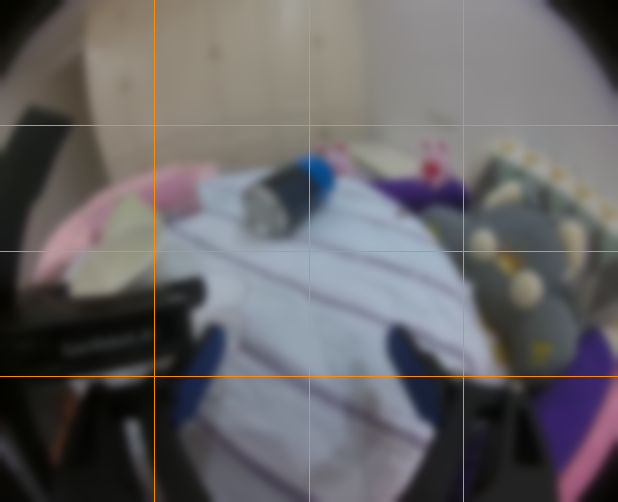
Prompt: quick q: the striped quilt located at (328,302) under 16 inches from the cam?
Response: yes

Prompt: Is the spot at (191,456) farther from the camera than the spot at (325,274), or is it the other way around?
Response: spot at (325,274)

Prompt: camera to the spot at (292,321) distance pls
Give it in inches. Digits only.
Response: 6.8

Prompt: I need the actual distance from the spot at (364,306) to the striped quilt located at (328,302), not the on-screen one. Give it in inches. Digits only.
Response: 1.1

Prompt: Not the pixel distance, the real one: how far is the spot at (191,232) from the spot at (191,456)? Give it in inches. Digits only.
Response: 10.2

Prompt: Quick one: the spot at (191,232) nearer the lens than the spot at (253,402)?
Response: no

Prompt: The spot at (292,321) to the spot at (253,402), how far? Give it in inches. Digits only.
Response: 2.6

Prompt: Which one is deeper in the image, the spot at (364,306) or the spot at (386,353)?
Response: spot at (364,306)

